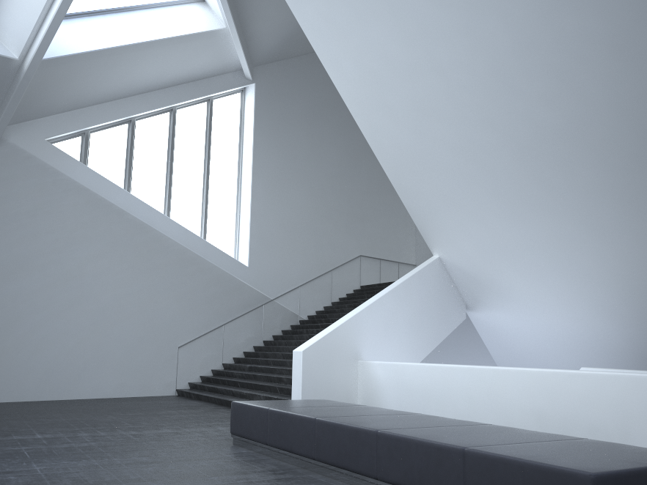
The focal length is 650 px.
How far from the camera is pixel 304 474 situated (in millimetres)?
6808

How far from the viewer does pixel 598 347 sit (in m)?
14.3

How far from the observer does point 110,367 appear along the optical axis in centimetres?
1608

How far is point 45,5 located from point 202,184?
773 cm

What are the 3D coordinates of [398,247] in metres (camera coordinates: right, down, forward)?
(2.90, 0.18, 25.14)

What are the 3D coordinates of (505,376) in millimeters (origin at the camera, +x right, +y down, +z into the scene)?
(2710, 1991, 9715)

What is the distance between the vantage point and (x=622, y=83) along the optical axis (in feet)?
27.5

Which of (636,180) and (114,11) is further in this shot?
(114,11)

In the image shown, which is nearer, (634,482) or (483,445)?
(634,482)

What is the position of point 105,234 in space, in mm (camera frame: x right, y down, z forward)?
(-5495, -213, 16317)

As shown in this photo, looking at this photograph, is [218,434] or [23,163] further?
[23,163]

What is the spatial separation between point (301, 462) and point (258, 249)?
1310 centimetres

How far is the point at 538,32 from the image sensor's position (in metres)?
8.70

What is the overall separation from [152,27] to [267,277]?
8.00 metres

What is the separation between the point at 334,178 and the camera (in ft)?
74.9

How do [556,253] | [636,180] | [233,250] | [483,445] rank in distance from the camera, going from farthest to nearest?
[233,250] → [556,253] → [636,180] → [483,445]

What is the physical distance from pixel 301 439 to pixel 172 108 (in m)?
13.7

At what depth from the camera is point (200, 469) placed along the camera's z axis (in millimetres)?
6917

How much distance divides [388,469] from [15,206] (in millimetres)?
12116

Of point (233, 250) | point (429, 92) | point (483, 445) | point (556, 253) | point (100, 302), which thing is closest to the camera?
point (483, 445)

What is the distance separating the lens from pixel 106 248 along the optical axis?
53.5 ft

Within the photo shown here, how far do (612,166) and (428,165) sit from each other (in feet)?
14.4

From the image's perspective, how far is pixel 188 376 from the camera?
1769 centimetres
